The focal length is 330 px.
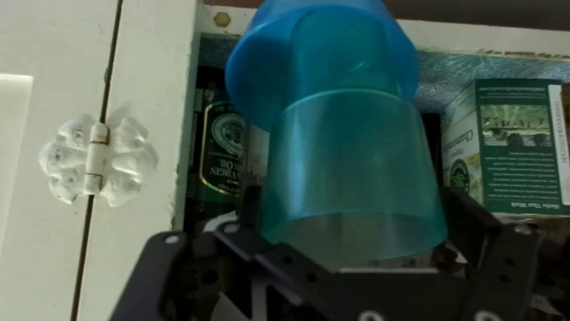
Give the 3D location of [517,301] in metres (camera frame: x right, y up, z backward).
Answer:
(0.053, -0.032, -0.075)

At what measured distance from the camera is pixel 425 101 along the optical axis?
324mm

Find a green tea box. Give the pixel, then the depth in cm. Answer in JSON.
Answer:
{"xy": [517, 147], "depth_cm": 25.9}

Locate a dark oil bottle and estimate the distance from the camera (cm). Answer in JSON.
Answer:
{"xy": [222, 147], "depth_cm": 26.3}

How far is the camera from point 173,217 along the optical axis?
0.18m

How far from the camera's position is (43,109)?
7.43 inches

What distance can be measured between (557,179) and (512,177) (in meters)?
0.03

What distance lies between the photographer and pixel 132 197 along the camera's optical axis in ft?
0.60

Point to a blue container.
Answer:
(254, 76)

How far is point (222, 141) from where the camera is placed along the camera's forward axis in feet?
0.87

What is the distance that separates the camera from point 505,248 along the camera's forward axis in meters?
0.10

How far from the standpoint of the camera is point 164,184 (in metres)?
0.18

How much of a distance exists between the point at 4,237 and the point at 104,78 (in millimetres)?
102

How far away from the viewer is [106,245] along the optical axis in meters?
0.18

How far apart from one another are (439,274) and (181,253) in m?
0.08

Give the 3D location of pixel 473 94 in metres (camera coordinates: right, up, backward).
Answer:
(0.157, 0.056, -0.275)

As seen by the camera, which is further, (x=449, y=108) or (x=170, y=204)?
(x=449, y=108)

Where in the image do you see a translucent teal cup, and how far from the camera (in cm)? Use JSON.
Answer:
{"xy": [352, 169], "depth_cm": 12.5}

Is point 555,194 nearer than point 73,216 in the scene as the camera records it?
No

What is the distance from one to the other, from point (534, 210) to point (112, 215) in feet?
0.96

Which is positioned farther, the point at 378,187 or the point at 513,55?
the point at 513,55
